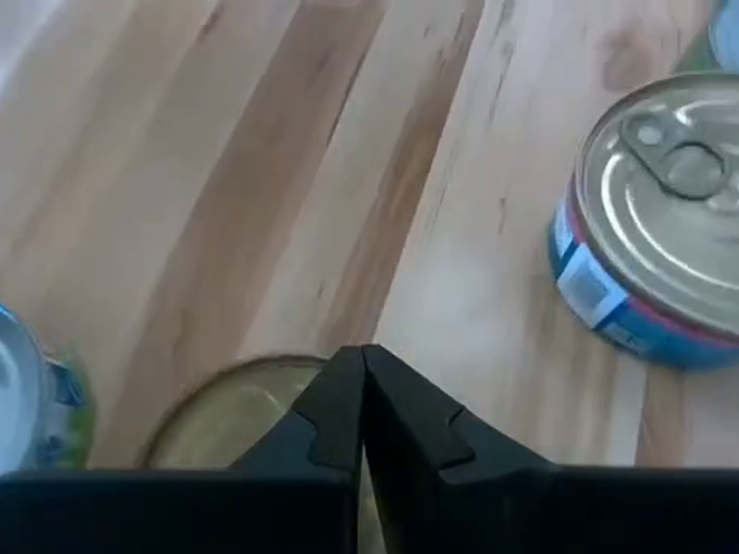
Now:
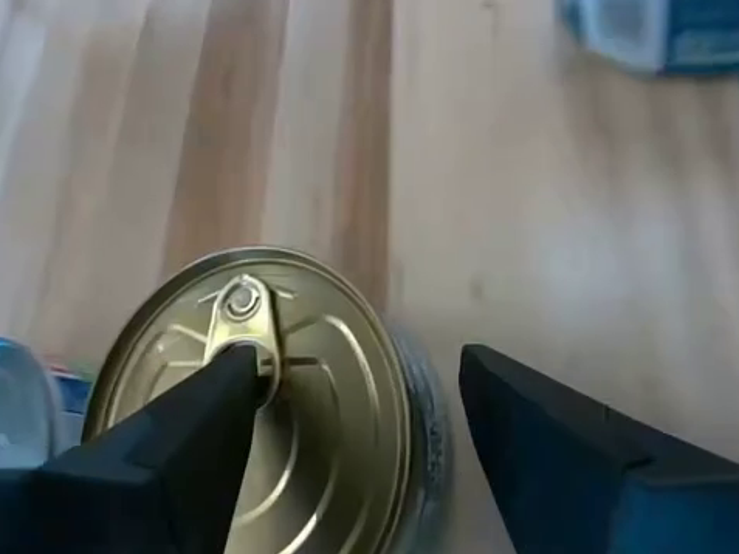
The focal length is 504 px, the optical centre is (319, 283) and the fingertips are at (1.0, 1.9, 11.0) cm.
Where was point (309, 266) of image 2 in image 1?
[305, 365]
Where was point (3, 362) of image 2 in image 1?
out of view
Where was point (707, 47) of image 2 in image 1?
[624, 336]
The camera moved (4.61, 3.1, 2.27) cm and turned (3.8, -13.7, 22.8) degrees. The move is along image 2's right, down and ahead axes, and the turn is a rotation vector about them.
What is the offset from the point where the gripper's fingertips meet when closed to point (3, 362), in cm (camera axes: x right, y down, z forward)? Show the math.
Same point in image 1: out of view, so can't triangulate
Estimated depth ≈ 14.9 cm
Right of the camera = (x - centre x) · depth / focal length = (3 - 319) · 14.9 / 504 = -9.3 cm
Down from the camera = (y - centre y) · depth / focal length = (362 - 283) · 14.9 / 504 = 2.3 cm
From the fingertips = (right, down, depth) - fingertips = (-9.3, 2.3, 14.9) - (1.0, 1.9, 11.0) = (-10.3, 0.4, 3.9) cm
If I closed now, would that point be between the fingertips? no
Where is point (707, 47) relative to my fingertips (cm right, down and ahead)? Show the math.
Same point in image 1: (624, 336)
Lens distortion: small
With the camera's turn undone = (624, 336) rotated by (-3.8, 13.7, -22.8) degrees = (821, 208)
Disparity in y = 208 - 47 = 161 px
Pixels from centre = 208 - 283 = -75 px
Depth = (focal length · move down - pixels from centre · move ahead) / disparity = (504 · 3.1 - (-75) · 2.27) / 161 = (1562.4 - (-170.25)) / 161 = 1732.65 / 161 = 10.8 cm
Right of the camera ≈ 8.5 cm
Down from the camera ≈ -5.1 cm
From the fingertips = (right, down, depth) - fingertips = (8.5, -5.1, 10.8) - (1.0, 1.9, 11.0) = (7.5, -7.0, -0.2) cm
If I closed now, would that point be between the fingertips? no
